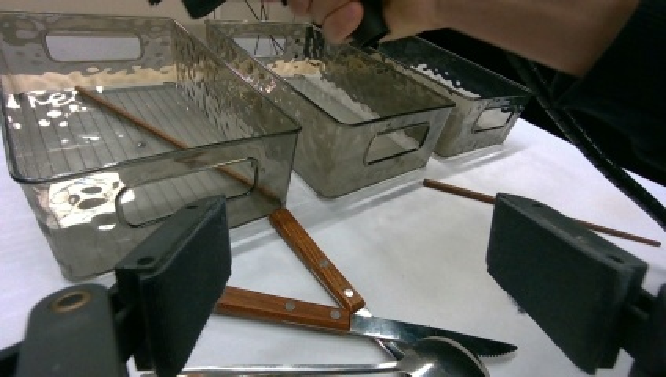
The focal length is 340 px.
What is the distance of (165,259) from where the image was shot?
62mm

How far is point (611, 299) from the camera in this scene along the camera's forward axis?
0.205ft

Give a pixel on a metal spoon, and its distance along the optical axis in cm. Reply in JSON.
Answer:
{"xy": [428, 362], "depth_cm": 18.8}

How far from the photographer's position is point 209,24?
382 mm

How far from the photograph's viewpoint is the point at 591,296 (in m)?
0.066

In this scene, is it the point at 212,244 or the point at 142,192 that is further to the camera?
the point at 142,192

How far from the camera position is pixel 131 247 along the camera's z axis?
0.202 m

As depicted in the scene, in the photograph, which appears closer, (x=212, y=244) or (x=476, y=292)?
(x=212, y=244)

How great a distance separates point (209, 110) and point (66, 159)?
13.1 cm

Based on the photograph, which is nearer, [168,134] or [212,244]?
[212,244]

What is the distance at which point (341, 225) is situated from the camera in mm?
281

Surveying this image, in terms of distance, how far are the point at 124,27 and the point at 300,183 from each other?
0.253 meters

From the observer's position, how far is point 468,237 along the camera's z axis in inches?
11.85

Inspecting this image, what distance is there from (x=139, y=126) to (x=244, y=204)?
170 millimetres

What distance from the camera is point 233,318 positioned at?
0.655 feet

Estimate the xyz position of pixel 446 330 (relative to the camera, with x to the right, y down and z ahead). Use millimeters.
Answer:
(71, 89, 213)

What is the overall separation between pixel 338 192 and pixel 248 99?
109 mm

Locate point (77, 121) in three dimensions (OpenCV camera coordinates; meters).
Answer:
(-0.238, -0.063, 0.316)
